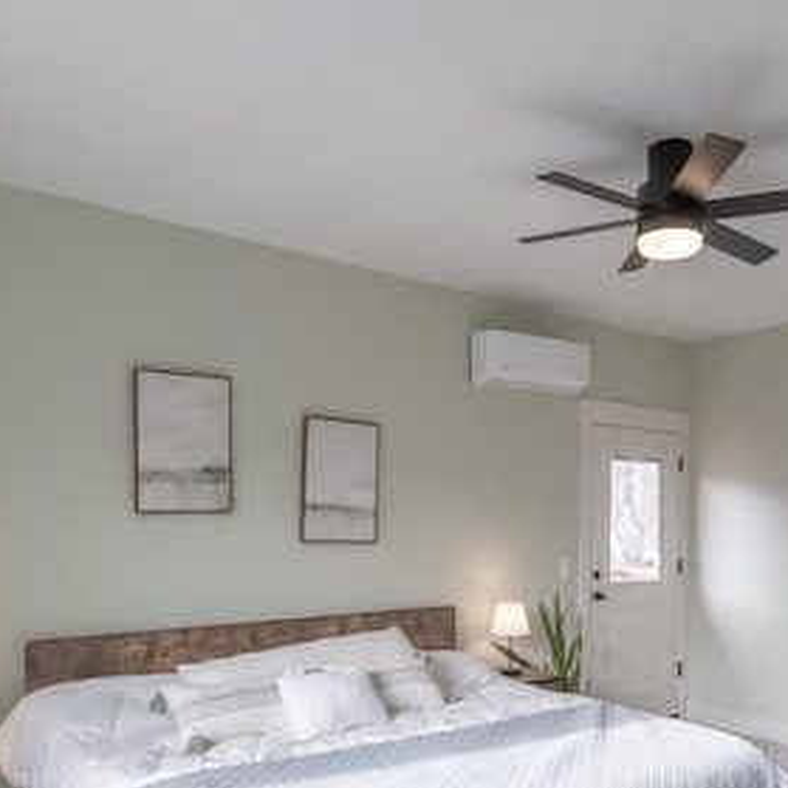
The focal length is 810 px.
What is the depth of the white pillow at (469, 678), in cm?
374.0
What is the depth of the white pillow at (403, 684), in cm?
330.9
